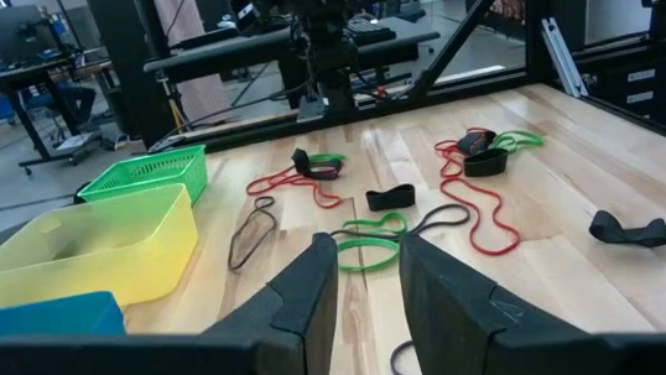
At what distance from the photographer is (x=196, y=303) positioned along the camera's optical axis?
36.8 centimetres

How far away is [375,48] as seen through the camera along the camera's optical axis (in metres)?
1.047

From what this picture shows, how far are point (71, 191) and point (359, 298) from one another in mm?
3579

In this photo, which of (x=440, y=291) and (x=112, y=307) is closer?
(x=440, y=291)

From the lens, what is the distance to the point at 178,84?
1147mm

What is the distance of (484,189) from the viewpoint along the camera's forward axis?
0.430 m

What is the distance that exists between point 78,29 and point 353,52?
4.699m

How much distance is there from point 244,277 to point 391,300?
5.83 inches

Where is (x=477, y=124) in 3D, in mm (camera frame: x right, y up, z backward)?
(217, 95, -601)

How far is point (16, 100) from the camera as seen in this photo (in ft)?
11.622

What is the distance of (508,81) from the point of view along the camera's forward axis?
709 mm

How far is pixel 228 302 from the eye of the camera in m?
0.360

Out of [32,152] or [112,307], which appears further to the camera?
[32,152]

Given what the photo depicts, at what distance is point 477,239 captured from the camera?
1.193 ft

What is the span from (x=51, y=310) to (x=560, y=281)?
1.254 feet

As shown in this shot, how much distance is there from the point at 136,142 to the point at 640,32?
4.135 meters

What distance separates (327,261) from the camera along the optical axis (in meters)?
0.087

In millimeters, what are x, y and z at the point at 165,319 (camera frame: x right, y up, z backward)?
(-149, -117, -356)

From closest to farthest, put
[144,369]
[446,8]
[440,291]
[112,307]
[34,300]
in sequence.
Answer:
1. [144,369]
2. [440,291]
3. [112,307]
4. [34,300]
5. [446,8]

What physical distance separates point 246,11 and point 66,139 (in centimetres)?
464.8

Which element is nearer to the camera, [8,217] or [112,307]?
[112,307]

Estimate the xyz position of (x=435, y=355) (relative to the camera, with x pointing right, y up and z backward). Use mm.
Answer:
(20, -33, -80)

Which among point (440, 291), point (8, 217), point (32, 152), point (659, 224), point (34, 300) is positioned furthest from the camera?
point (32, 152)
